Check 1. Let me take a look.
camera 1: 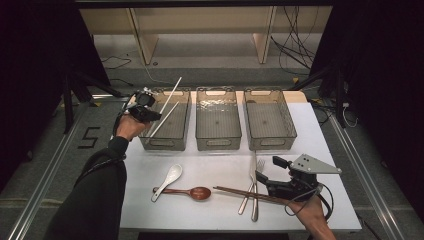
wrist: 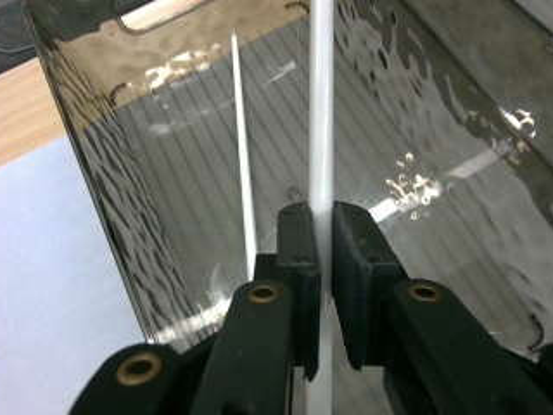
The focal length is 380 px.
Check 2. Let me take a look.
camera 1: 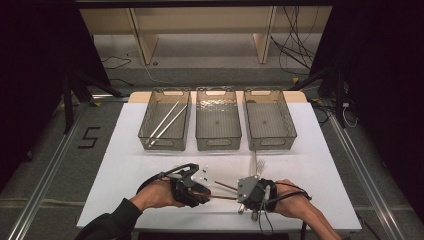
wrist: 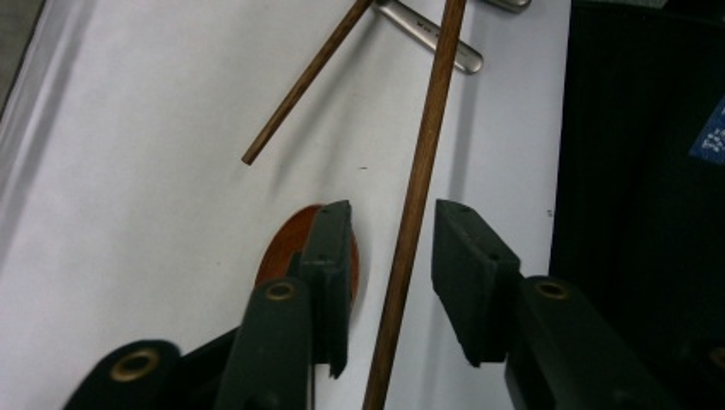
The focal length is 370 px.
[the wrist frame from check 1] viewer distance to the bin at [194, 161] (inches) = 9.0
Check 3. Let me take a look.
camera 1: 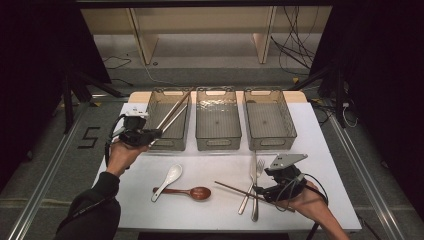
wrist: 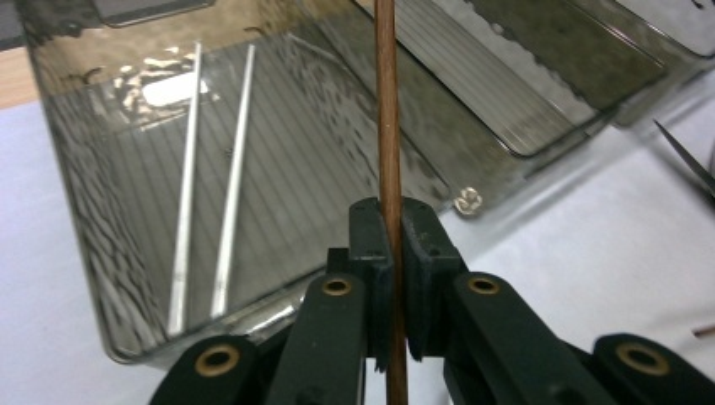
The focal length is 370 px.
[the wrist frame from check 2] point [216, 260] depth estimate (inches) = 6.5
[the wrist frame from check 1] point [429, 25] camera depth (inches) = 6.1
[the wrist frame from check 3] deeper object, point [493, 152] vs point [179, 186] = point [179, 186]
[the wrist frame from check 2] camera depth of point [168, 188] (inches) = 6.8
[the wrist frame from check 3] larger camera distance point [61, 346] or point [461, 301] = point [61, 346]
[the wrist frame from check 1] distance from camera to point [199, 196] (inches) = 8.6
